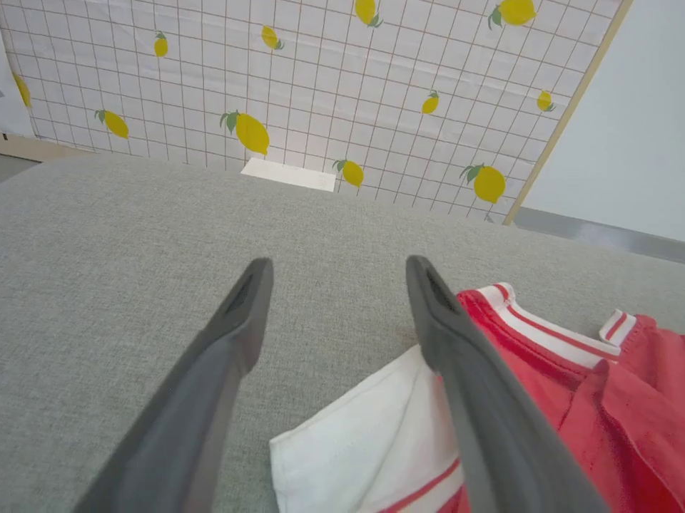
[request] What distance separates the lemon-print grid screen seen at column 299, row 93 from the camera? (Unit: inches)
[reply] I'd estimate 29.6 inches.
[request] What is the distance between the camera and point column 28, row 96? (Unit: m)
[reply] About 0.775 metres from the camera.
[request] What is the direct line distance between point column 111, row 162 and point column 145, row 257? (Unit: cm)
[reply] I'd say 18.4 centimetres.
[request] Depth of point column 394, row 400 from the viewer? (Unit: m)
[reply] Its depth is about 0.180 metres.
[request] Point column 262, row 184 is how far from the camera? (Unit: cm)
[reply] Point column 262, row 184 sits about 35.8 centimetres away.
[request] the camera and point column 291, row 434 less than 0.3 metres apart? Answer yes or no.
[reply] yes
